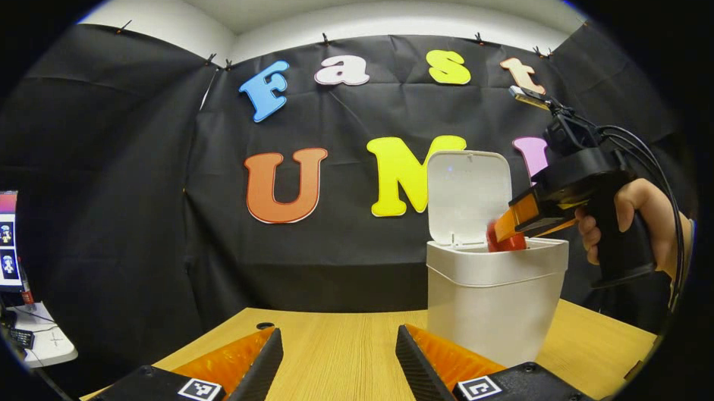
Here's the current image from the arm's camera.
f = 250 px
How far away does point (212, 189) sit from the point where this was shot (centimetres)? 75.7
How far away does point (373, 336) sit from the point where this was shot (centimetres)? 50.8
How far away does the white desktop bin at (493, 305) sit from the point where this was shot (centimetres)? 23.9
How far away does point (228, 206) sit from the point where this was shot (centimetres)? 75.2
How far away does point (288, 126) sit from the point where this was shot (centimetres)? 82.7
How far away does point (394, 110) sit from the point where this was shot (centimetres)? 81.6
